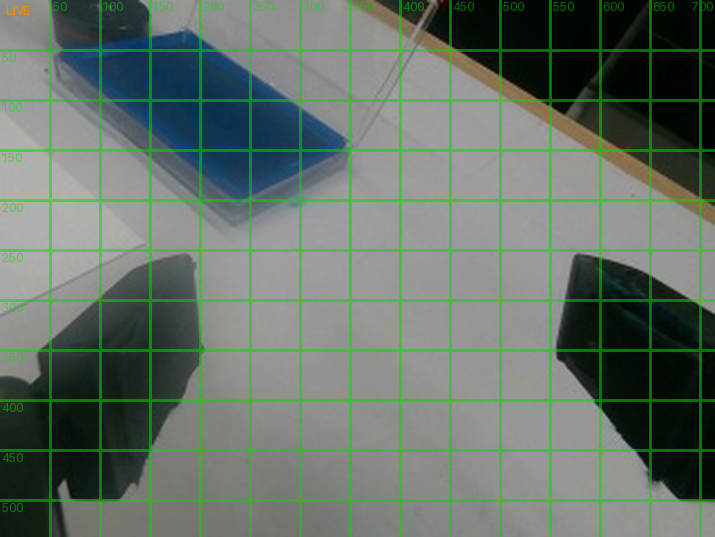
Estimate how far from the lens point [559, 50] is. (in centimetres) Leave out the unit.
155.3
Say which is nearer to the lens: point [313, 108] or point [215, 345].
point [215, 345]
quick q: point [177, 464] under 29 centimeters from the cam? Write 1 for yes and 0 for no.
1
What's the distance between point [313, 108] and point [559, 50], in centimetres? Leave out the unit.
154.9
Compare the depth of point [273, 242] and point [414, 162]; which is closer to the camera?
point [273, 242]
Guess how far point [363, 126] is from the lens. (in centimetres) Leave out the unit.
27.1
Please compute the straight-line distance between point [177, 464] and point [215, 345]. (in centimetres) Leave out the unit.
4.4
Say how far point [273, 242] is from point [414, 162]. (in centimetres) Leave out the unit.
12.6
